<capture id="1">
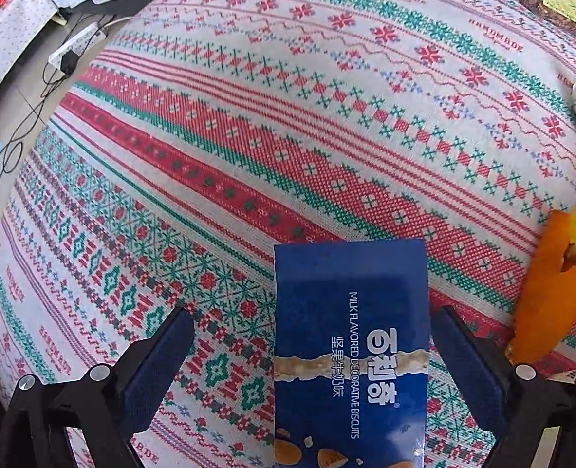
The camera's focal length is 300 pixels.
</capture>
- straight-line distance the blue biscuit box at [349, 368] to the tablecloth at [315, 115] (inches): 4
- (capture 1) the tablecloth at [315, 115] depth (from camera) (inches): 5
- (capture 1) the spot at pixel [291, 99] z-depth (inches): 6
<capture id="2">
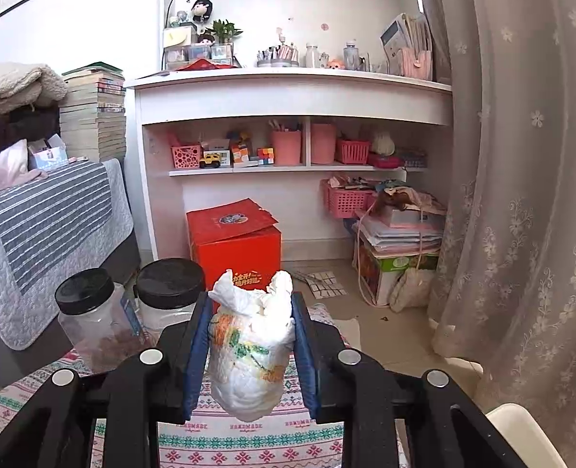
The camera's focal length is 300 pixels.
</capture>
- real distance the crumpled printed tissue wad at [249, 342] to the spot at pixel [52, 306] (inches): 29
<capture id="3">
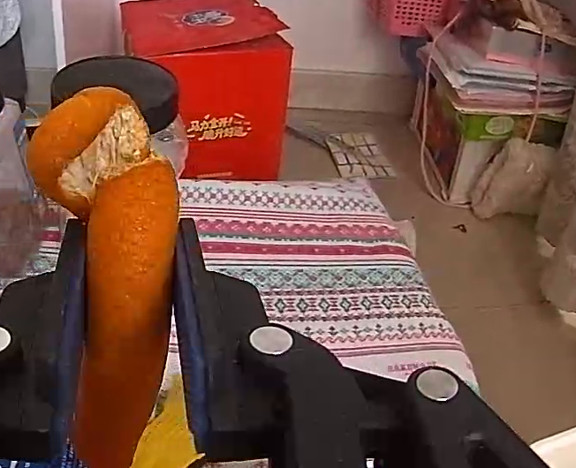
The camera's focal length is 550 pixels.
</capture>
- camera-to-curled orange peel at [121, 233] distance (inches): 4
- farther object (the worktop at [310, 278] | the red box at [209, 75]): red box
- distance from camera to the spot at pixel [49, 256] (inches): 17
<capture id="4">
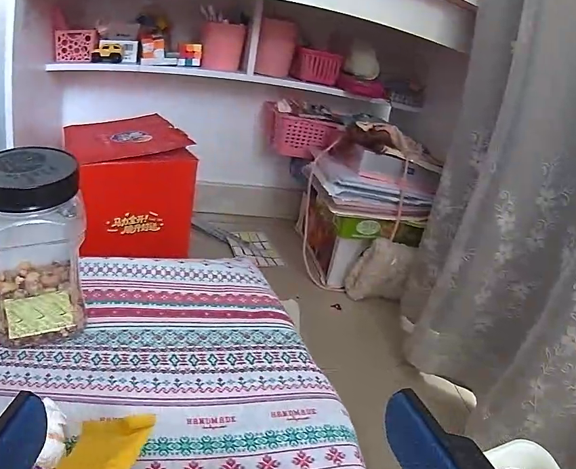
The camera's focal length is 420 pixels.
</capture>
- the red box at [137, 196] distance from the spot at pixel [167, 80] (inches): 17
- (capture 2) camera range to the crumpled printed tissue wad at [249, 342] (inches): 4
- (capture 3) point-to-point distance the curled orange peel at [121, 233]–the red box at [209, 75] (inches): 31
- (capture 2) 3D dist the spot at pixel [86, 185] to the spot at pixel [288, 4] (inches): 40
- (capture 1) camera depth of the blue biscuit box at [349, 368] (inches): 4
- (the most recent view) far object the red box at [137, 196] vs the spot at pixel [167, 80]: spot at pixel [167, 80]
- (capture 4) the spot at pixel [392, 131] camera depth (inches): 36
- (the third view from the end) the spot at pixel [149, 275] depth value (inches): 14
